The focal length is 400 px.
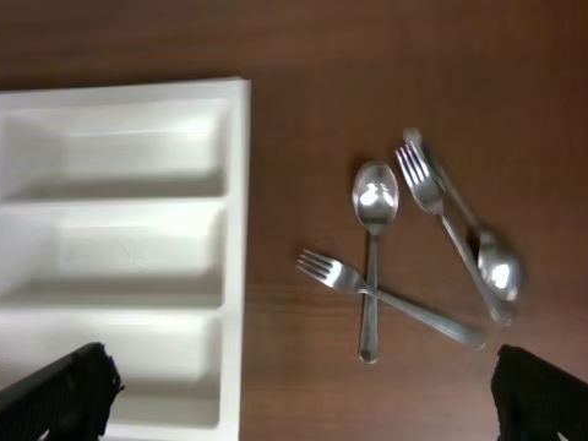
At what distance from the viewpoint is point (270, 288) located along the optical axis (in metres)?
0.409

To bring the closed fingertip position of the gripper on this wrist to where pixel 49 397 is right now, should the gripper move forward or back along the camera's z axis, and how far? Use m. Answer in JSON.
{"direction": "back", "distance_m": 0.022}

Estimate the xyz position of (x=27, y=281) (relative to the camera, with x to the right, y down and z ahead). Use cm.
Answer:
(-29.1, 6.6, 43.8)

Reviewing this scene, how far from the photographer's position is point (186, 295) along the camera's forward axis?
0.414m

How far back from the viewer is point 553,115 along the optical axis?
0.393 m

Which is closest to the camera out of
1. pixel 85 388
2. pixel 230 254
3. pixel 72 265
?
pixel 85 388

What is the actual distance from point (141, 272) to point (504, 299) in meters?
0.368

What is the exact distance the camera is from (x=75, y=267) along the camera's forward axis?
440mm

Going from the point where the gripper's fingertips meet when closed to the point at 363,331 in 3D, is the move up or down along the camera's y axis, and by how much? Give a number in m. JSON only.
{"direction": "down", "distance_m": 0.074}

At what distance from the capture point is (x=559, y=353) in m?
0.361

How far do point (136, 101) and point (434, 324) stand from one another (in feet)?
1.211

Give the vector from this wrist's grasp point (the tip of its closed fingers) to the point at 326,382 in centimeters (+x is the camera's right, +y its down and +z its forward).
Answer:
(3.0, 12.4, 29.2)

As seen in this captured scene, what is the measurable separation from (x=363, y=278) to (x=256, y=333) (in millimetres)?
121

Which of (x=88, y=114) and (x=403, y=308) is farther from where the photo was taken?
(x=88, y=114)

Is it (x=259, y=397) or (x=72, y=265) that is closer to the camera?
(x=259, y=397)

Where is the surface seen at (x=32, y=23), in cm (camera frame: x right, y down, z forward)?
(-32.6, -24.6, 49.7)

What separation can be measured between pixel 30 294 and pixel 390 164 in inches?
15.93

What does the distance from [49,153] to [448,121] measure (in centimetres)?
44.5

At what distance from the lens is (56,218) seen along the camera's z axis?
430mm

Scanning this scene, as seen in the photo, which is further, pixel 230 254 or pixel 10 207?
pixel 10 207

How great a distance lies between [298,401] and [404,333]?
0.123 meters

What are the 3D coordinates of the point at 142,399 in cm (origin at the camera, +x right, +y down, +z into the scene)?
(-15.1, 18.0, 40.0)

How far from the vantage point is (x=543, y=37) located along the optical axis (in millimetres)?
405

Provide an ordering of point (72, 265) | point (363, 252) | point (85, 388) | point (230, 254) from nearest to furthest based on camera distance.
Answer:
point (85, 388) < point (230, 254) < point (363, 252) < point (72, 265)

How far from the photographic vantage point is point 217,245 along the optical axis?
41.9 centimetres

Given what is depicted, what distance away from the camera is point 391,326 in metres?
0.386

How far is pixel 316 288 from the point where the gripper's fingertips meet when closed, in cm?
31.0
